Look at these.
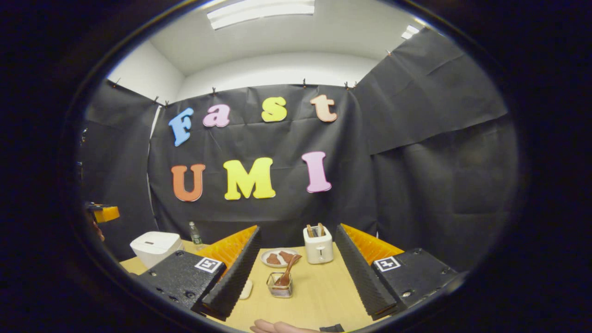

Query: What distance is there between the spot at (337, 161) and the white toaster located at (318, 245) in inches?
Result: 26.5
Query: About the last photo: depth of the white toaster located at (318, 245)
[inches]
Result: 22.6
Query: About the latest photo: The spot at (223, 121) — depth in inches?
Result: 40.6
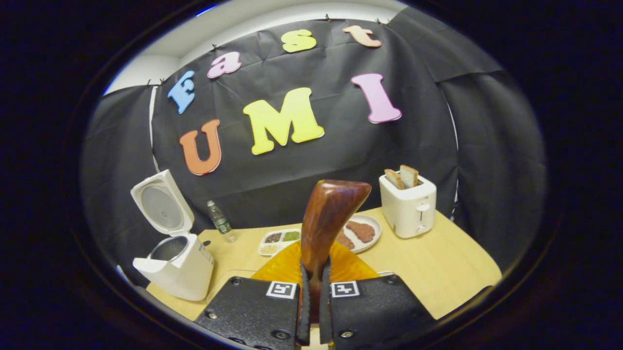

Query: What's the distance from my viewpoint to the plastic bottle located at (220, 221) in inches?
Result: 22.0
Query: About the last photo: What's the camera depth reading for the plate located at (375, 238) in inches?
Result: 16.4
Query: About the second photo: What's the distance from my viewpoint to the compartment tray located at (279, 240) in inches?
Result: 21.5
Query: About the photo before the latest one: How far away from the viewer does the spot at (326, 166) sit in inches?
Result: 39.9
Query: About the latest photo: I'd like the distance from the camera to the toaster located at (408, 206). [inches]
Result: 13.4
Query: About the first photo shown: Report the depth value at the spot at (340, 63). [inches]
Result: 63.3
